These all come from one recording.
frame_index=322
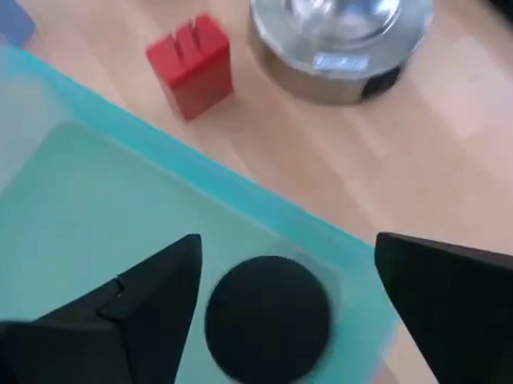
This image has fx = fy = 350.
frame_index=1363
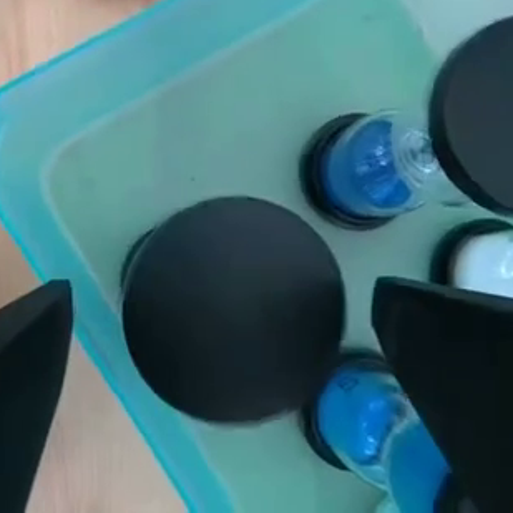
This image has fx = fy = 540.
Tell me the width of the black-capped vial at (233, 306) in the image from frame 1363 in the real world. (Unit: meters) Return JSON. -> {"value_m": 0.05}
